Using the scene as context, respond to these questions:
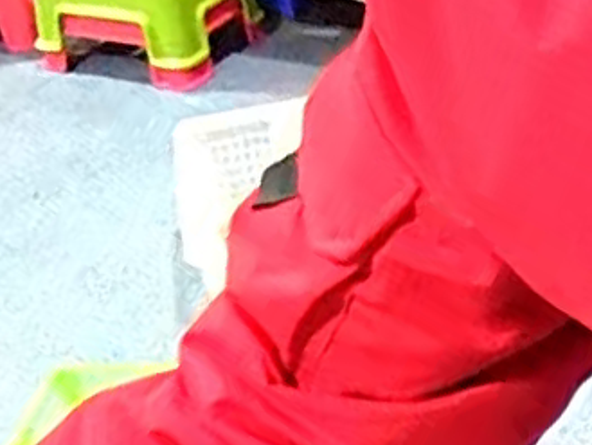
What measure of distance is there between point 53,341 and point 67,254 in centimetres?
17.6

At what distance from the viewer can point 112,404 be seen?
0.42m

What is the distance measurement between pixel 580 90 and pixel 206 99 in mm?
1563

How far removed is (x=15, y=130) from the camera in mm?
1663

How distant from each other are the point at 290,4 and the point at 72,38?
1.321 ft

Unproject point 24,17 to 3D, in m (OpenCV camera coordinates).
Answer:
(-0.494, -0.374, 1.860)

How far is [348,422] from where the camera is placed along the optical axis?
0.37 m

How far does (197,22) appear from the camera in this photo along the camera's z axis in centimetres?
172.8

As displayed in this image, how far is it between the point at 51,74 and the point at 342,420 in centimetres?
151.8

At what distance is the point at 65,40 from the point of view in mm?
1823

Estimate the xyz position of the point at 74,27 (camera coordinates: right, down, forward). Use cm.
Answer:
(-38.8, -34.2, 179.2)

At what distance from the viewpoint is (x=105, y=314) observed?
1.27 metres

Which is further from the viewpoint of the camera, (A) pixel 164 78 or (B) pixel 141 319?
(A) pixel 164 78

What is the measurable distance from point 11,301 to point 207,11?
26.73 inches

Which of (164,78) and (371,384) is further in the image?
(164,78)

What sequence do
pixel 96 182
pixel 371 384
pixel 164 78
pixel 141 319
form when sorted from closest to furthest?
1. pixel 371 384
2. pixel 141 319
3. pixel 96 182
4. pixel 164 78

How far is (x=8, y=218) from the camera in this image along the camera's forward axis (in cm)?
145.5

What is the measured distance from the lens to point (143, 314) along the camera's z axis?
1.26 metres

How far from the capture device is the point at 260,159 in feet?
4.51

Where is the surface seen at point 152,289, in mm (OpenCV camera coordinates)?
(-183, 85, 1300)

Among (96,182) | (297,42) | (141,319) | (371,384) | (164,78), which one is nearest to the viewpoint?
(371,384)

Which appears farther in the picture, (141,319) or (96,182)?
(96,182)

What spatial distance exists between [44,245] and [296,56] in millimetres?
701
